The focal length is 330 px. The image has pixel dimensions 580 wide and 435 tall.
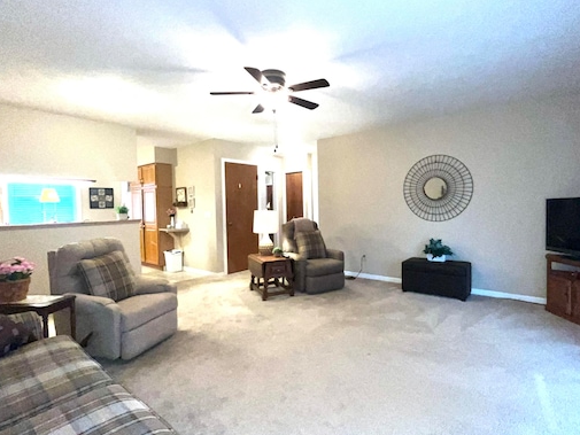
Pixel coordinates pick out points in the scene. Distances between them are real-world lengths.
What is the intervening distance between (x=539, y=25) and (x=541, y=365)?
2.53 m

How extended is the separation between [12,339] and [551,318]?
15.1ft

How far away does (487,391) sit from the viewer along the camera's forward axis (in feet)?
7.01

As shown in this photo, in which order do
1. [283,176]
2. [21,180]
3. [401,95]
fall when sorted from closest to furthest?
1. [401,95]
2. [21,180]
3. [283,176]

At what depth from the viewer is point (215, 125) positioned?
509 cm

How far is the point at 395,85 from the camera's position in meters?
3.36

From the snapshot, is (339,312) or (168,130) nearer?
(339,312)

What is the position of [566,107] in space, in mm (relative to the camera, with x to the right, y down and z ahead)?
(3255, -1297, 3598)

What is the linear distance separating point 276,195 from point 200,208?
1793 millimetres

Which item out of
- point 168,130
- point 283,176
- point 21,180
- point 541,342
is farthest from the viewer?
point 283,176

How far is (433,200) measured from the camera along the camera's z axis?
187 inches

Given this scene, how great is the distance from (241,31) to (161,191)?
5144mm

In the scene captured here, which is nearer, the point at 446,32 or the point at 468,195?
the point at 446,32

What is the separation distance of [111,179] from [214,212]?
1.72 meters

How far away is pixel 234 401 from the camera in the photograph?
220 centimetres

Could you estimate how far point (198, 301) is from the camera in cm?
454

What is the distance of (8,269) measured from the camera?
2.58 m

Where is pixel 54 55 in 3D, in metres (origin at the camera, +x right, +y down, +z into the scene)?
(-1.89, -1.31, 2.80)

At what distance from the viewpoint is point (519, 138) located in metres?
3.96

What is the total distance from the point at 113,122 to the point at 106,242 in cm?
237

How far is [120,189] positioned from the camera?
16.8 feet

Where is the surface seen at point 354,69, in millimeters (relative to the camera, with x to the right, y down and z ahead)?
(600, -1364, 2964)

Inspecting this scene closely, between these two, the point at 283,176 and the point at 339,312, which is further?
the point at 283,176
